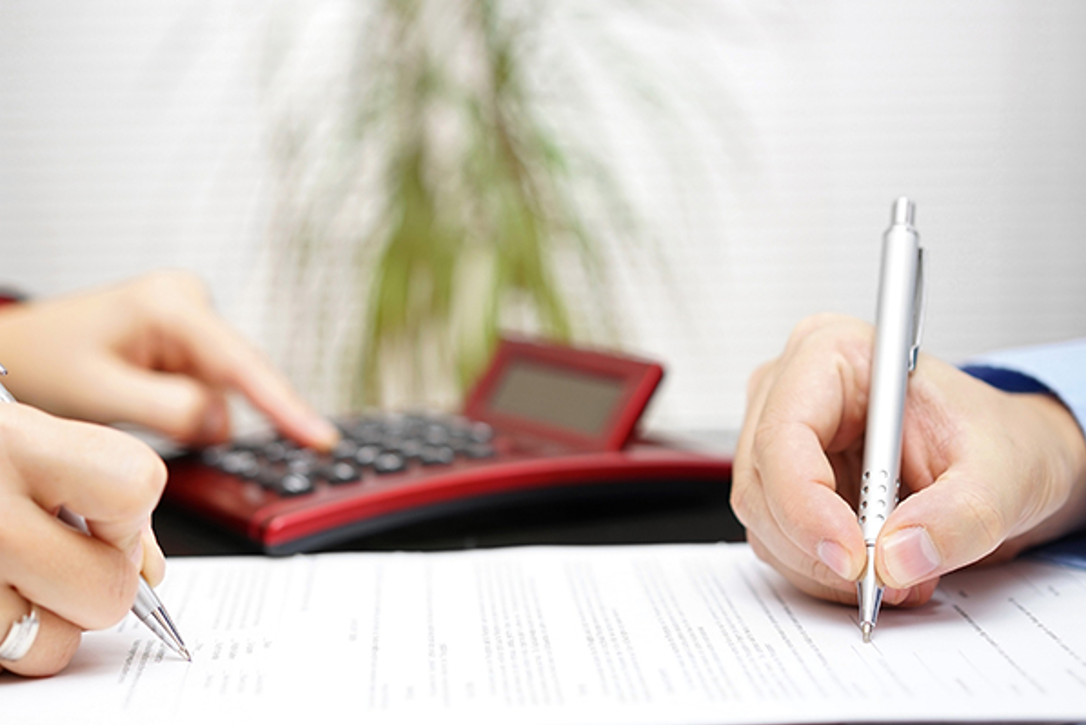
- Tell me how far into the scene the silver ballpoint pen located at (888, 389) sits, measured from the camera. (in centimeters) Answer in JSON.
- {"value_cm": 46.5}
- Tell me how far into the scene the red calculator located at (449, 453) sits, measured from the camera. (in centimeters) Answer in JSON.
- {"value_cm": 60.3}
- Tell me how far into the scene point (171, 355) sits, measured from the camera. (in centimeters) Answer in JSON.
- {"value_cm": 73.5}
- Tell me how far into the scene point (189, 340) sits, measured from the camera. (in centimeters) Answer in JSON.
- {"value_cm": 71.6}
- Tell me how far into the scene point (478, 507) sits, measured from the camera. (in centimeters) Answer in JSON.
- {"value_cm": 58.5}
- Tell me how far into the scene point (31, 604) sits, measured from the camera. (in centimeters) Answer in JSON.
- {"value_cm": 40.9}
